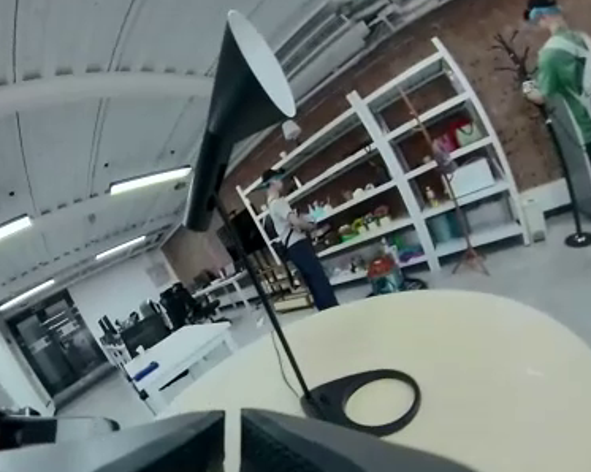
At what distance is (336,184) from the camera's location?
10.605ft

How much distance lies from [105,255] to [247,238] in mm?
3033

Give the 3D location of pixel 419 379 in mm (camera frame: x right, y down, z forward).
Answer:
(218, 222, 342)

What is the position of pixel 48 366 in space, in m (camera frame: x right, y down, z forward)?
(-4.962, 2.434, 2.672)

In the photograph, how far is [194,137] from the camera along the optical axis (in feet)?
10.306

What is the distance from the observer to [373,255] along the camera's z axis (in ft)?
10.657

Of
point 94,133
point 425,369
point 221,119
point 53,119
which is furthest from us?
point 94,133

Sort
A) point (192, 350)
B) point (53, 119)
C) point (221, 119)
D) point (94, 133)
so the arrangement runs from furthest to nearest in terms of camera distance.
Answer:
point (94, 133) > point (53, 119) > point (192, 350) > point (221, 119)

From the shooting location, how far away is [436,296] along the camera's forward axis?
58.6 centimetres

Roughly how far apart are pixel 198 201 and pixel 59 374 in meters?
5.830

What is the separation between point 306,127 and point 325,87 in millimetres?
578

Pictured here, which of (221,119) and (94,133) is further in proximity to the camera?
(94,133)

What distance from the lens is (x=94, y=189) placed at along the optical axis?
2.510 m

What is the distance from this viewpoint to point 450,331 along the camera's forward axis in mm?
424

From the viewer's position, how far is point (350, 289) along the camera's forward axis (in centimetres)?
308.6

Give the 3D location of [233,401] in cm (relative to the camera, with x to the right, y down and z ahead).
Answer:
(-13.9, 40.6, 47.9)

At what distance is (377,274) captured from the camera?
2.100 metres

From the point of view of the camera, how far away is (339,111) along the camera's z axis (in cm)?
307.9

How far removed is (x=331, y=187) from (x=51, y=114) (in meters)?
3.104

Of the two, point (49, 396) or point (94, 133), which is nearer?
point (94, 133)

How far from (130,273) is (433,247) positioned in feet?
16.798

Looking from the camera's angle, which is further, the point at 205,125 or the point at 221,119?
the point at 205,125

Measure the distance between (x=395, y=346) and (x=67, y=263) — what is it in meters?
5.238
